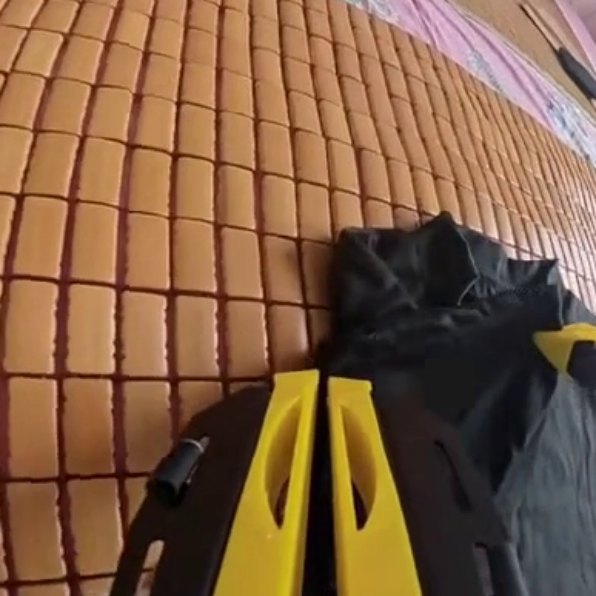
Tell me how far into the scene point x=301, y=194 sits, measured from the camera. Measure in m. Tell me briefly.
0.321 metres from the camera.
Point x=133, y=245 closer than 0.6 metres to the lens? Yes or no?
Yes
nearer the camera? point x=475, y=205 or point x=125, y=194
Tell me briefly.
point x=125, y=194
Pick the farther one: point x=259, y=359 or point x=281, y=120. Tell me briefly.
Point x=281, y=120, I'd say.
Report the point-to-point distance between point x=125, y=194 and point x=281, y=120. Measure in m. Tell me briefly.
The distance is about 0.147 metres.
Calculate the distance from point x=475, y=205 to point x=301, y=194. Measure in m. Tell me briefly.
That's roughly 0.218 metres.
